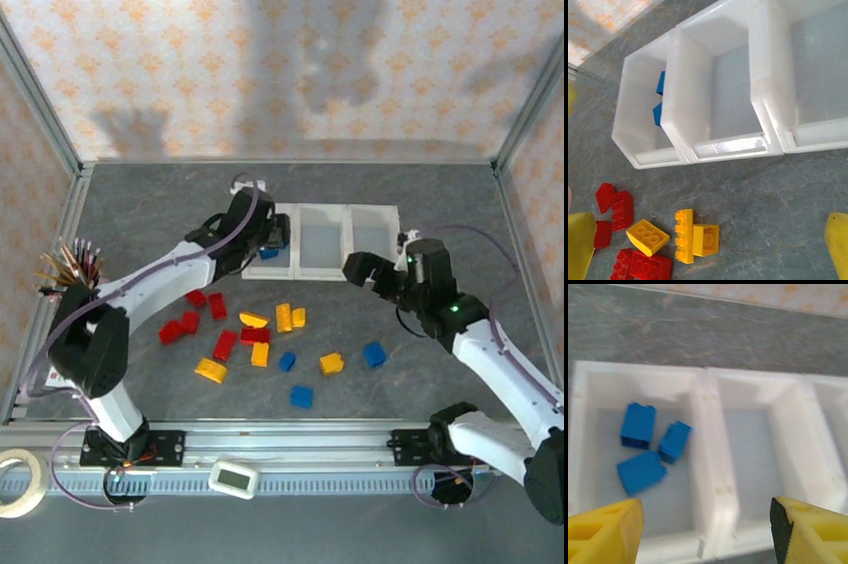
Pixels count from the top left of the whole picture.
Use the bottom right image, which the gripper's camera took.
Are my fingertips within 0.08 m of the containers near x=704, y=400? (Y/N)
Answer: N
